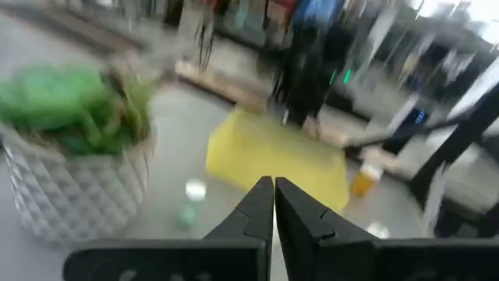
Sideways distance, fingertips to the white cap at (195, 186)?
Close to 3.3 in left.
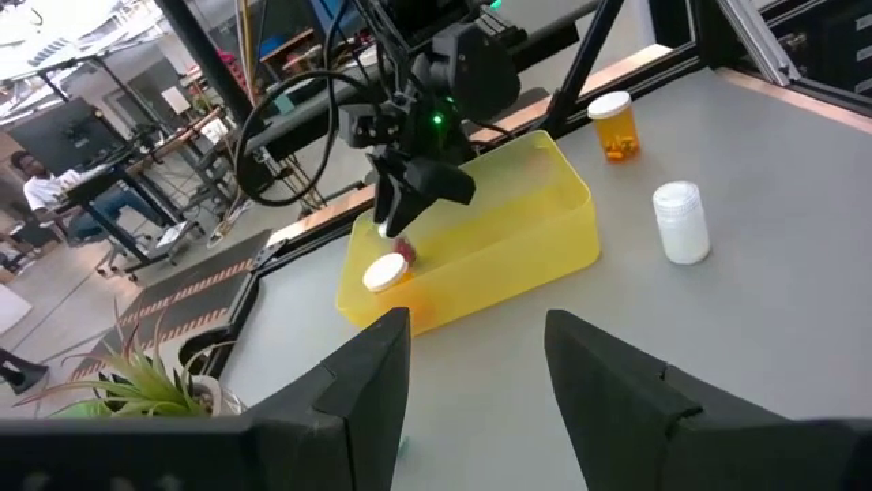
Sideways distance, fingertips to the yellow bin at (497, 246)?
Close to 1.5 in right.
